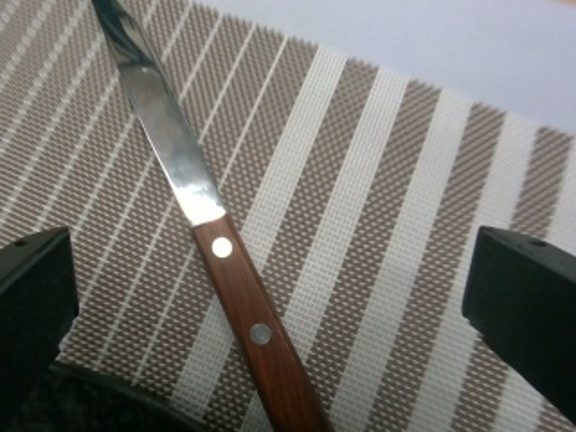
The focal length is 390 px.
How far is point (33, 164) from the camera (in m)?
0.14
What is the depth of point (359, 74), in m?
0.14
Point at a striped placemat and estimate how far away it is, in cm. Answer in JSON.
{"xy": [368, 164], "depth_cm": 13.1}
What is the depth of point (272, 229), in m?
0.13
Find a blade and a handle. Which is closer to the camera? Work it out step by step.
Blade: pixel (171, 139), depth: about 13.4 cm
Handle: pixel (283, 386), depth: about 11.1 cm
Compare the depths: 11.1 < 13.4
Closer: handle
